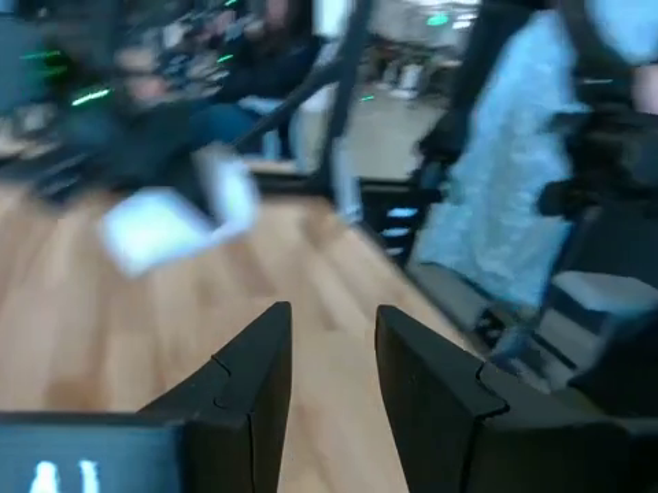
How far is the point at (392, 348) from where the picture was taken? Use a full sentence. The distance between the lens and the point at (392, 348) is 0.094 m.
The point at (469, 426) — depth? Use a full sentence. Seen from the camera, the point at (469, 426) lies at a depth of 0.063 m.
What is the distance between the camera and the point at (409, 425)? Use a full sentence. In this image, the depth of the point at (409, 425) is roughly 0.085 m.
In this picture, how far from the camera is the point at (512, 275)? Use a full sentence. In camera coordinates, the point at (512, 275) has a depth of 2.573 m.
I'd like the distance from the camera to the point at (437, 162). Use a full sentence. Along the camera's viewing axis, the point at (437, 162) is 0.911 m out.
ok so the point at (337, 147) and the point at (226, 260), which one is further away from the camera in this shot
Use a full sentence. From the camera's viewpoint, the farther of the point at (337, 147) and the point at (226, 260) is the point at (337, 147).
